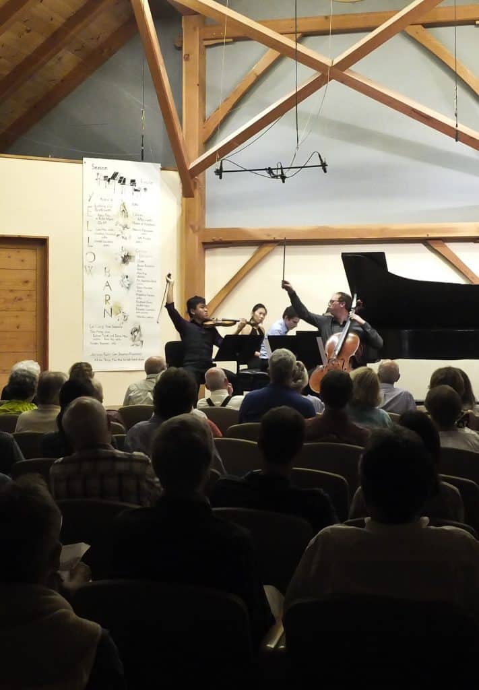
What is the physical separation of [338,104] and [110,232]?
3.28 m

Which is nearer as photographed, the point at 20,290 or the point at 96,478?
the point at 96,478

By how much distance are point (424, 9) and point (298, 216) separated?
298cm

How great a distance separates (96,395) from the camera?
12.5 ft

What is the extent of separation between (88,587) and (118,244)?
25.3ft

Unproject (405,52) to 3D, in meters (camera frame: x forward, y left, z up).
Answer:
(9.18, -2.01, 3.56)

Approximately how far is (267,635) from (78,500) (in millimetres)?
800

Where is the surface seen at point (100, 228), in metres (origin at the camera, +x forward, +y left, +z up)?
(8.95, 1.65, 1.38)

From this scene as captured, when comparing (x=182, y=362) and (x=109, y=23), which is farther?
(x=109, y=23)

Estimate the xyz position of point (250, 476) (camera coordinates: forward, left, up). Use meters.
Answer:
(2.44, -0.03, -0.42)

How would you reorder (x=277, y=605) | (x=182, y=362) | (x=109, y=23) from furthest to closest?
(x=109, y=23)
(x=182, y=362)
(x=277, y=605)

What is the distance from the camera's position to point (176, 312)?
25.5 feet

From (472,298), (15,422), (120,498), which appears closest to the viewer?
(120,498)

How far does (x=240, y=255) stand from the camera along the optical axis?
9.62 m

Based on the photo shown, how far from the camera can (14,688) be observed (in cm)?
126

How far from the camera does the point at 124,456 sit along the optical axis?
2600 mm

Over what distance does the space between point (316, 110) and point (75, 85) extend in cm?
308

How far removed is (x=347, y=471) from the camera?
3.21m

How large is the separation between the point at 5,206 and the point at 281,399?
18.6 feet

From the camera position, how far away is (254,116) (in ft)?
31.4

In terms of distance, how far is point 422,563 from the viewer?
5.57 ft

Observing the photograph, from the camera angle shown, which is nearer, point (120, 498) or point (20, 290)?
point (120, 498)

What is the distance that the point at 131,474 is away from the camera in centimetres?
257
